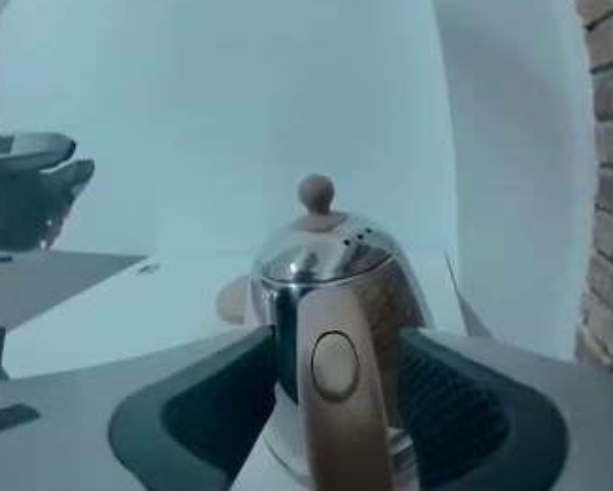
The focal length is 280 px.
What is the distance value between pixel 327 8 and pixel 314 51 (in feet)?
0.299

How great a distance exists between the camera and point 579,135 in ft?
0.804

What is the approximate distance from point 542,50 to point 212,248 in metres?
0.764

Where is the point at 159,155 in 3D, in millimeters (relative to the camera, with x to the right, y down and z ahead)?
(-388, -220, 670)

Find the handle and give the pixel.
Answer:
(353, 429)

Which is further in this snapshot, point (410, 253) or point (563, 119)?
point (410, 253)

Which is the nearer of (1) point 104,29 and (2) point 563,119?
(2) point 563,119

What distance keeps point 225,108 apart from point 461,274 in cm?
56.3

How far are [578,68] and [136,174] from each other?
37.81 inches

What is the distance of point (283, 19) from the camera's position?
1.478 ft

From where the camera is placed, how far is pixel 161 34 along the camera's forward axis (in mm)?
547

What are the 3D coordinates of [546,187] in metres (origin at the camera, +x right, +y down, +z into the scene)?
(0.312, -0.062, 0.292)

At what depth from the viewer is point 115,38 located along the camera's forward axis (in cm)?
59.0

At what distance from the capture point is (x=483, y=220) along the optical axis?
340mm

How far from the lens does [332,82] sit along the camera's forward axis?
0.471 metres

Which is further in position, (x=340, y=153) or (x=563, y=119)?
(x=340, y=153)

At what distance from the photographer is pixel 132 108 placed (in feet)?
2.124

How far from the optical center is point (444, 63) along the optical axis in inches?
11.12
